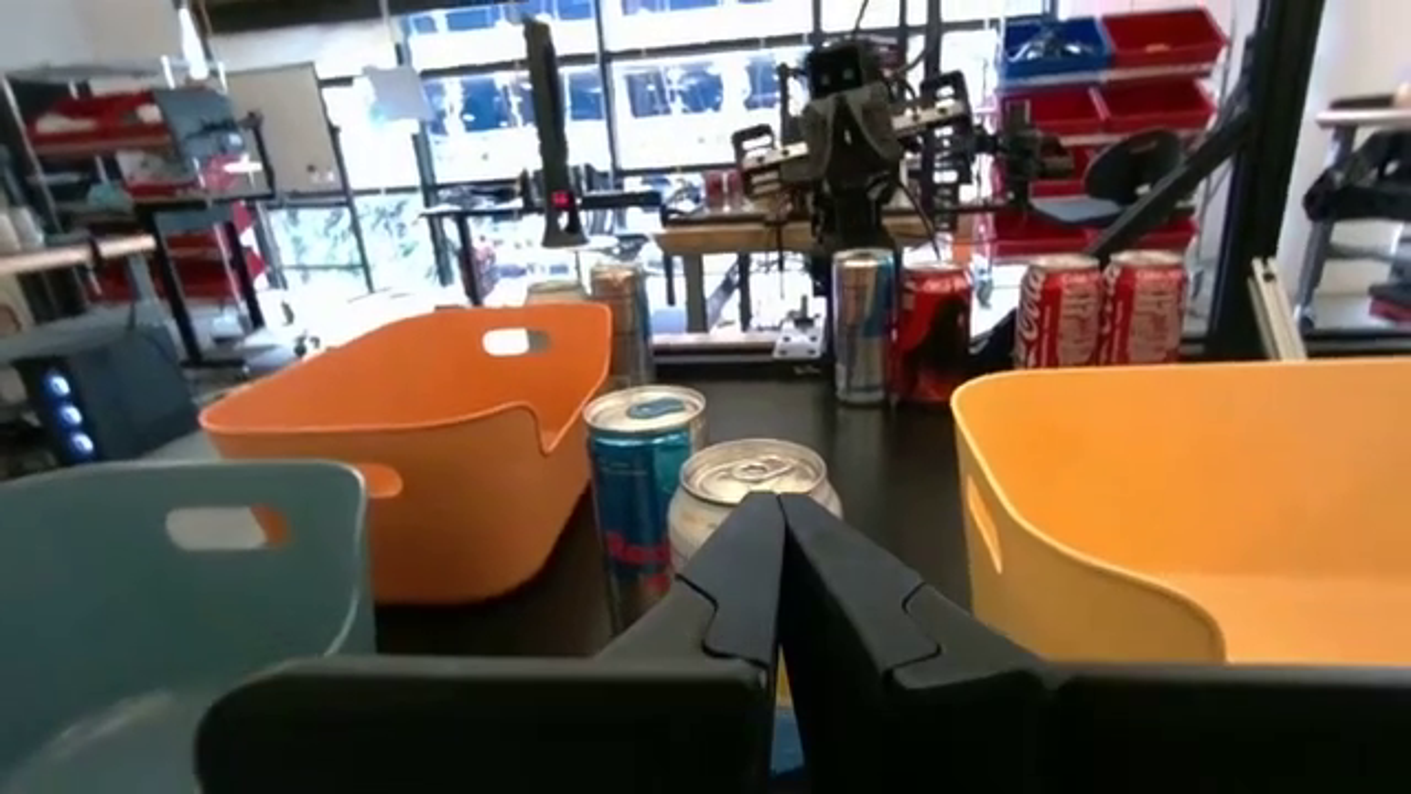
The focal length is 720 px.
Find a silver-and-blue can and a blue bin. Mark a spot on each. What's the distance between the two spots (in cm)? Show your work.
Silver-and-blue can: at (865, 265), depth ≈ 63.1 cm
Blue bin: at (1070, 67), depth ≈ 429.8 cm
Gap in the image plane ≈ 280.1 cm
Depth gap = 429.8 − 63.1 = 366.7 cm
Straight-line distance = √(gap in the image plane² + depth gap²) = √(280.1² + 366.7²) = 461.4 cm
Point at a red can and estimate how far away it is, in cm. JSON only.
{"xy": [1061, 290], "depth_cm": 58.9}
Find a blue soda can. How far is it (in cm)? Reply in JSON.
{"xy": [644, 420], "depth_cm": 29.6}
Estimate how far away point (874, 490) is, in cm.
48.8
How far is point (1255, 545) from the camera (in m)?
0.38
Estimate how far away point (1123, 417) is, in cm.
37.0
